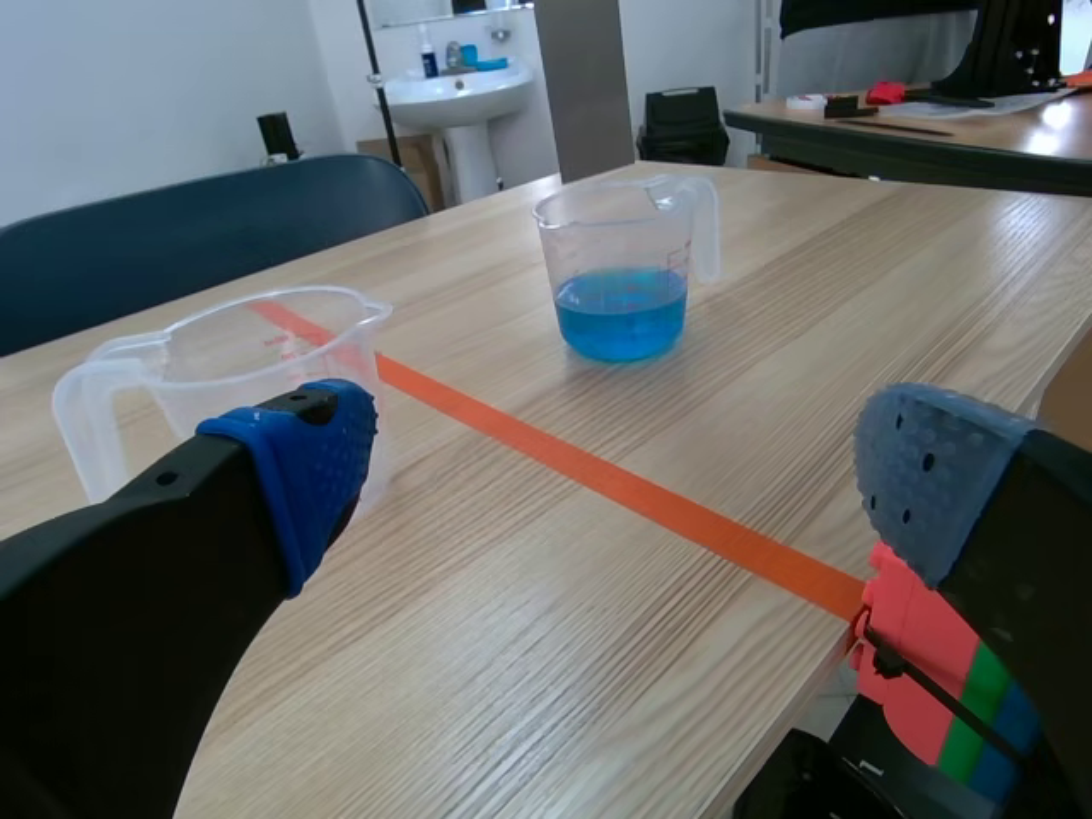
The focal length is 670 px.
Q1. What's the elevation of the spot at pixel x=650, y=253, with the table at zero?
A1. roughly 67 mm

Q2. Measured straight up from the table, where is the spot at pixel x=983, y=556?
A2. roughly 120 mm

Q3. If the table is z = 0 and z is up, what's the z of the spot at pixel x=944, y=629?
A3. roughly 24 mm

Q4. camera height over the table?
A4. roughly 186 mm

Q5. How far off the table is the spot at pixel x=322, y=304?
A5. roughly 80 mm

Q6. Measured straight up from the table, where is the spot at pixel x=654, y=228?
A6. roughly 80 mm

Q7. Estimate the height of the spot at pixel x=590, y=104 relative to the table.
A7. roughly 139 mm

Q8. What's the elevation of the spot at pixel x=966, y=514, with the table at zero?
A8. roughly 124 mm

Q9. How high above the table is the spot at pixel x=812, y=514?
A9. roughly 0 mm

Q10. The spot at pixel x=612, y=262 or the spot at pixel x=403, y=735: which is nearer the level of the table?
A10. the spot at pixel x=403, y=735

